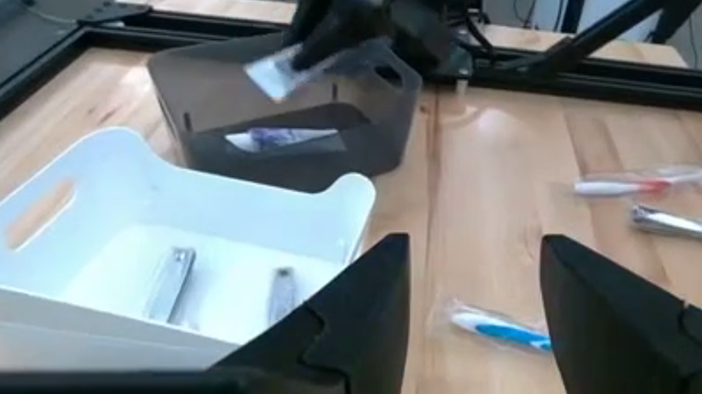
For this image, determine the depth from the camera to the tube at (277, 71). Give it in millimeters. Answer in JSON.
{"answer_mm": 430}

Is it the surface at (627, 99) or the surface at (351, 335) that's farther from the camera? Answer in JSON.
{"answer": "surface at (627, 99)"}

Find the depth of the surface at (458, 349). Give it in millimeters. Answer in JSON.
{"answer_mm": 358}

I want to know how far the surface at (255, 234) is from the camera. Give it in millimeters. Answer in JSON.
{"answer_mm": 410}

